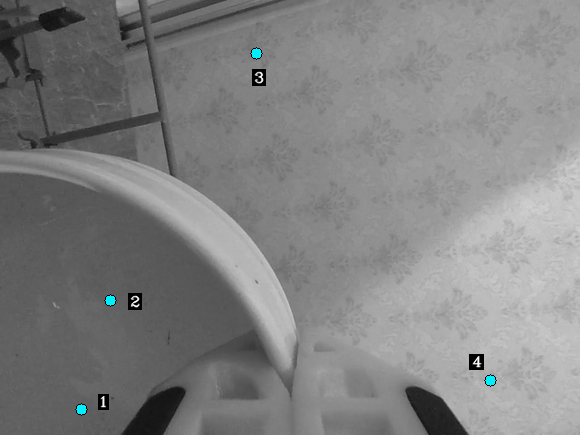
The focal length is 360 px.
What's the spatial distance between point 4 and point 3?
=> 48.0 cm
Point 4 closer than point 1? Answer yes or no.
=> no
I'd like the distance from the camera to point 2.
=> 11.9 cm
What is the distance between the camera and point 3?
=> 44.6 cm
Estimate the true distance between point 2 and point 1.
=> 4.0 cm
